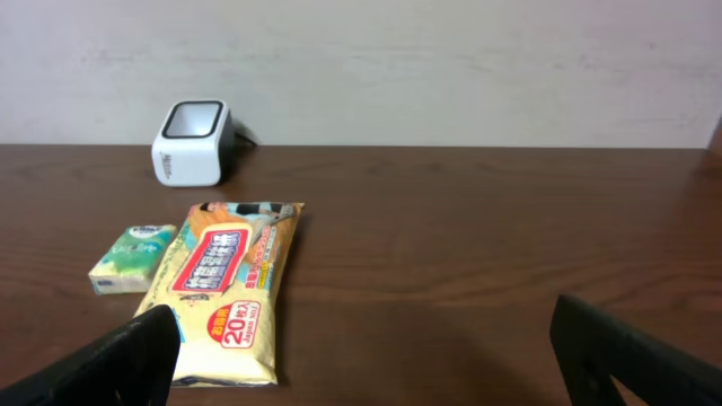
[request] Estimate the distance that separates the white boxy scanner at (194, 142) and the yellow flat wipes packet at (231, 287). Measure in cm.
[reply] My estimate is 26.2 cm.
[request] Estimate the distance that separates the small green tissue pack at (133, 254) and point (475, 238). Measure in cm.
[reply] My estimate is 33.4 cm.
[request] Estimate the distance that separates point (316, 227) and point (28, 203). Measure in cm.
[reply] My estimate is 38.3 cm.
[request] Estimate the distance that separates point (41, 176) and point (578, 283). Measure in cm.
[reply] My estimate is 70.4 cm.
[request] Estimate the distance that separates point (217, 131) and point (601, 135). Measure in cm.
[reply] My estimate is 58.5 cm.
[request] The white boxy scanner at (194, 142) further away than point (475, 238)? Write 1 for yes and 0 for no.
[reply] 1
